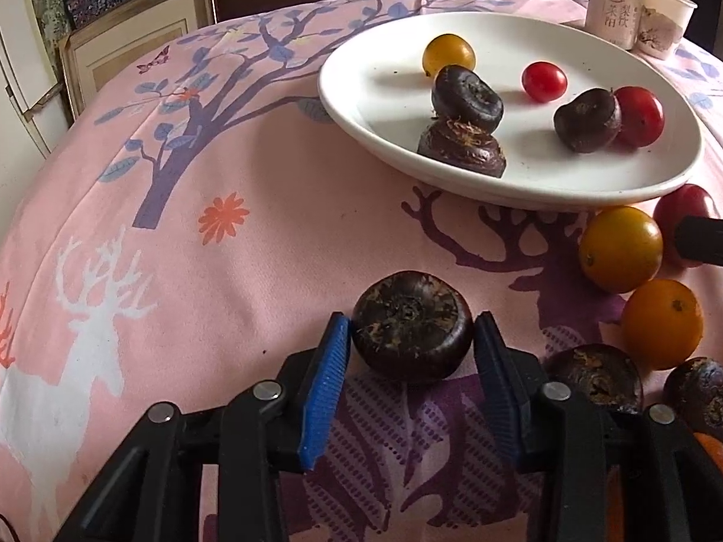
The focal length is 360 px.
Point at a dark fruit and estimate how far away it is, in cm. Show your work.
Location: (414, 330)
Edge pixels: (352, 326), (472, 326)
Size in pixels = 472 - 352 = 120 px
Actual size ~ 3.9 cm
Depth = focal length * actual size / size in pixels = 360 * 3.9 / 120 = 11.7 cm
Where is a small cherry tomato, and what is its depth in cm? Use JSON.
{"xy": [541, 80], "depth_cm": 21.4}
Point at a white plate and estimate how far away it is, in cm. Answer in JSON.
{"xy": [374, 85], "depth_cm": 24.2}
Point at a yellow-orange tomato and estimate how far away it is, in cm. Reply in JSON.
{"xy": [621, 245], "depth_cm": 12.3}
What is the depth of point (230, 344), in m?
0.133
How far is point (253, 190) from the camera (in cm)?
18.9
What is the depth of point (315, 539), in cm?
8.6
